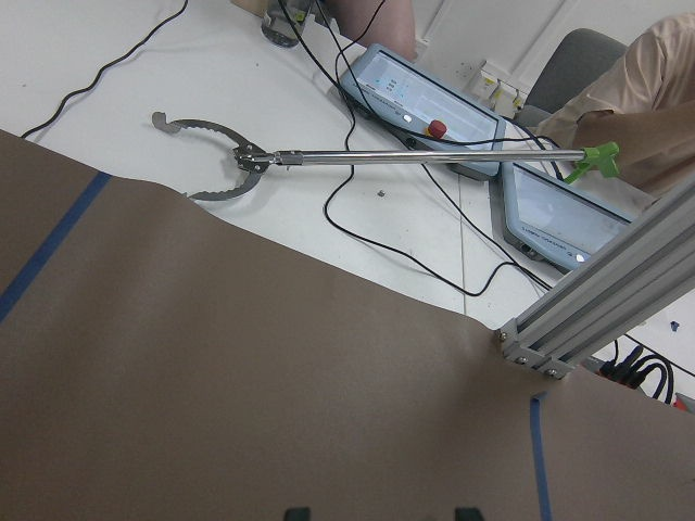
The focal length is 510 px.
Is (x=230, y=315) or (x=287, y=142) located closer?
(x=230, y=315)

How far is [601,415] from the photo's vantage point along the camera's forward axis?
46.8cm

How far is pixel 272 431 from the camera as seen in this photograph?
1.069 ft

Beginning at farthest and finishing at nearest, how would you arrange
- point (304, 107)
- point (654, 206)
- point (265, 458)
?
point (304, 107)
point (654, 206)
point (265, 458)

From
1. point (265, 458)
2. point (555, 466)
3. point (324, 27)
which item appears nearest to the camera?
point (265, 458)

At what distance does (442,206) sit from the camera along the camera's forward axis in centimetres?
76.8

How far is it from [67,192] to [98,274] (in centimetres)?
7.6

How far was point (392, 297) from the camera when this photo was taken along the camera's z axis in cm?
44.6

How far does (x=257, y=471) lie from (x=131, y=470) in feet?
0.234

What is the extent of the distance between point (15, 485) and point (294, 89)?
2.217 feet

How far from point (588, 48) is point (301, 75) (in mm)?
1130

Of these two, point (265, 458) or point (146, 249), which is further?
point (146, 249)

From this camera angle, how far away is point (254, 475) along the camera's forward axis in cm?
30.4

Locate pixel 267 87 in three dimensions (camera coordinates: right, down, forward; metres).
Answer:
(-0.122, -0.269, 0.771)

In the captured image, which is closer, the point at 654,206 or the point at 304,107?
the point at 654,206

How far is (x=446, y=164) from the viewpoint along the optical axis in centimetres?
85.3

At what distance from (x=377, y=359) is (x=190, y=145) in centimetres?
37.5

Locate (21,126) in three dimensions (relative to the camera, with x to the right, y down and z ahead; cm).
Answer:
(-34.0, -14.3, 52.4)

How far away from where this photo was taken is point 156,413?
0.302 meters

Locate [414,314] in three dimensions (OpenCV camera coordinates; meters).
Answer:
(0.058, 0.045, 0.445)

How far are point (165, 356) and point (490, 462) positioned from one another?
0.250 metres

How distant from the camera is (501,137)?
944 mm

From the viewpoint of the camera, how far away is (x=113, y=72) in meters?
0.641
